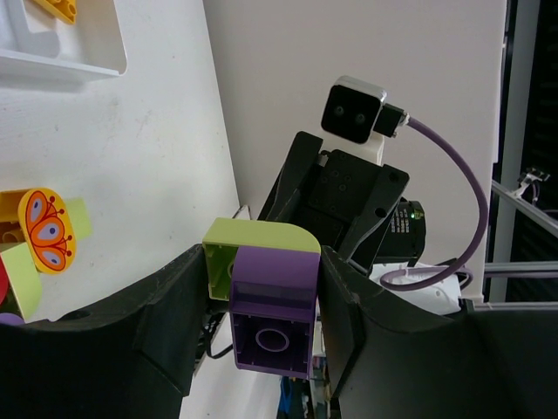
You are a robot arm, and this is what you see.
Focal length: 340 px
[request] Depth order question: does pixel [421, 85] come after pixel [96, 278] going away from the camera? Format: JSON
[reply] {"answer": true}
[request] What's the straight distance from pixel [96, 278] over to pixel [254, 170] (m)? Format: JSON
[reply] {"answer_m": 0.495}
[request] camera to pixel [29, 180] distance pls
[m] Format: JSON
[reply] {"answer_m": 0.260}
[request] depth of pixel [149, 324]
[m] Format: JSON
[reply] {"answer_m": 0.082}
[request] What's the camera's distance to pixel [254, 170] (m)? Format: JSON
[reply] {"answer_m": 0.776}
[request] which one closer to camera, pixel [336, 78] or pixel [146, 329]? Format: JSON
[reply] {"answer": "pixel [146, 329]"}
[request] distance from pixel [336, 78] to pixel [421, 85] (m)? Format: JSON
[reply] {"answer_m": 0.166}
